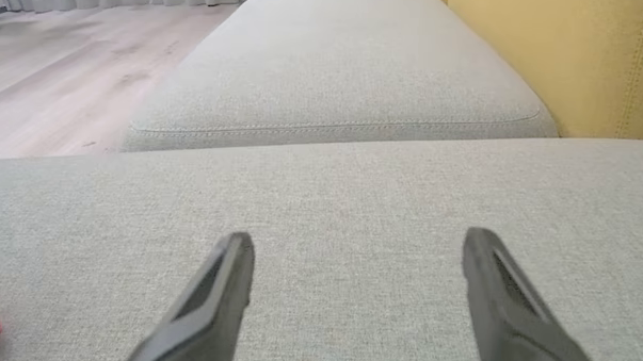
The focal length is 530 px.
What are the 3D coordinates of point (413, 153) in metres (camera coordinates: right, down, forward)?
(0.077, -0.022, 0.437)

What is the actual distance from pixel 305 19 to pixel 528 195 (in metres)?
0.76

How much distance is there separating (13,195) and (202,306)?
0.37 metres

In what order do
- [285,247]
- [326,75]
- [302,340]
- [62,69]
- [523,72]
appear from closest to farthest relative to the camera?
1. [302,340]
2. [285,247]
3. [326,75]
4. [523,72]
5. [62,69]

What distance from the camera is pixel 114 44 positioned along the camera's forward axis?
2.68 metres

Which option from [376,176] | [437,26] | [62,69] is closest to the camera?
[376,176]

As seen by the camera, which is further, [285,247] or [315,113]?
[315,113]

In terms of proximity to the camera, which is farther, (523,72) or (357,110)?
(523,72)

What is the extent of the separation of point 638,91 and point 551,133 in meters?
0.11

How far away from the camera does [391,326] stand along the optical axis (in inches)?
9.66

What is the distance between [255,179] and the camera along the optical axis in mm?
393

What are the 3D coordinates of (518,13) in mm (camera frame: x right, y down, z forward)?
(331, -280, 875)

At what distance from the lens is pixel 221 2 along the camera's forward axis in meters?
3.69

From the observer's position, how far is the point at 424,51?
0.80m

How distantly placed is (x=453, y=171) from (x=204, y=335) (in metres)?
0.34

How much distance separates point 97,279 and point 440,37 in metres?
0.75

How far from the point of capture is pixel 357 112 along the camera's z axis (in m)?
0.64

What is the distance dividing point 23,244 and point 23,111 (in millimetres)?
1715

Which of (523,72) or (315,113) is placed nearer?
(315,113)

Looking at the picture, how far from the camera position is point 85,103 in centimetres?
184.5

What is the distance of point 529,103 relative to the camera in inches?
25.88

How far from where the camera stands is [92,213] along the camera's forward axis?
0.35 m

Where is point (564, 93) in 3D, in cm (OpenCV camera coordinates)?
(31.8, -11.5, 67.5)
